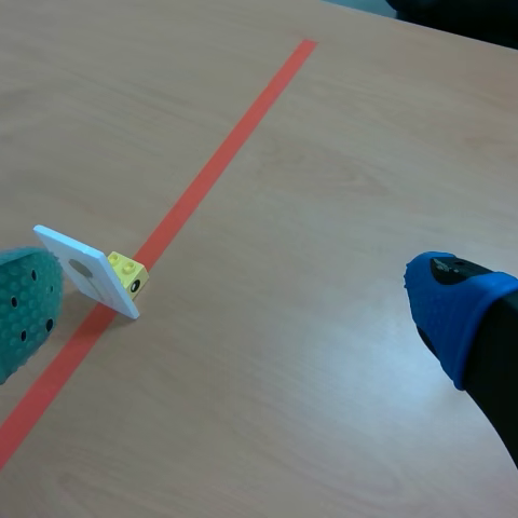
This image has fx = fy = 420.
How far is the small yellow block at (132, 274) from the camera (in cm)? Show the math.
Physical size ≈ 3.4 cm
Edges: (120, 253), (141, 289)
Size in pixels = sqrt((141 - 120)^2 + (289 - 253)^2) = 42 px
Depth = focal length * physical size / size in pixels = 420 * 3.4 / 42 = 34.0 cm
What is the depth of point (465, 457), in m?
0.29
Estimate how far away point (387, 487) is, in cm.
28.4
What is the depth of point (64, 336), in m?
0.33
